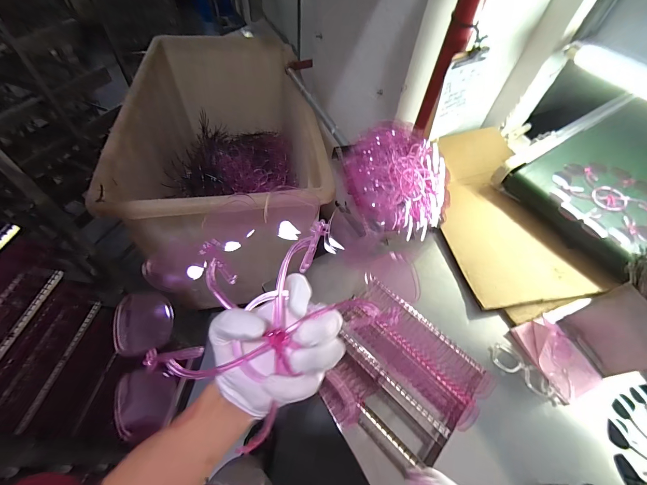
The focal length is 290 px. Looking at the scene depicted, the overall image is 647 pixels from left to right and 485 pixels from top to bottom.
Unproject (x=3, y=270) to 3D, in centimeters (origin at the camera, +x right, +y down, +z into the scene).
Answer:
(-60.9, 5.4, 55.9)

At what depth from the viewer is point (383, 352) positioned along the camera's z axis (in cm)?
61.4

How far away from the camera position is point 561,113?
1.05 m

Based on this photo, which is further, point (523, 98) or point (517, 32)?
point (523, 98)

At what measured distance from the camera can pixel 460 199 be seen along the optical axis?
941 millimetres

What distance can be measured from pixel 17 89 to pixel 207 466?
6.357ft

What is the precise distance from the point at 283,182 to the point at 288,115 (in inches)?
16.96

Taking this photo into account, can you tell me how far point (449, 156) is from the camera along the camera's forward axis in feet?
3.61

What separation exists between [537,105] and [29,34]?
174.6 cm

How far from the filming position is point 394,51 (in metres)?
0.85

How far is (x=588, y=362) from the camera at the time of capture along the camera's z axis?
685 millimetres

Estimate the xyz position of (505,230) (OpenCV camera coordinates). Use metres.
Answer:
(0.547, -0.035, 0.886)

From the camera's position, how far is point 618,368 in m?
0.67

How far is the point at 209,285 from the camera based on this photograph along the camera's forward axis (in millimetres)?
289

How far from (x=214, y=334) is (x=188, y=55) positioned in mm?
1774

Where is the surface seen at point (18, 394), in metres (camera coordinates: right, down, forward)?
(-0.696, 0.348, 0.672)

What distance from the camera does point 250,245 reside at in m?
1.00

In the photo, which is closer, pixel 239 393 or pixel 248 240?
pixel 239 393

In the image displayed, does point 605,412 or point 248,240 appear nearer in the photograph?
point 605,412

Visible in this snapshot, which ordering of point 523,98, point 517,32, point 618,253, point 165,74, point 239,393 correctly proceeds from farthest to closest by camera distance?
1. point 165,74
2. point 523,98
3. point 517,32
4. point 618,253
5. point 239,393

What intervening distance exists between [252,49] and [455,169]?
134.4 centimetres

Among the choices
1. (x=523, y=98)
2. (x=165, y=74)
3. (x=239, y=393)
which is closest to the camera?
(x=239, y=393)

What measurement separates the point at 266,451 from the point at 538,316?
1.02 m
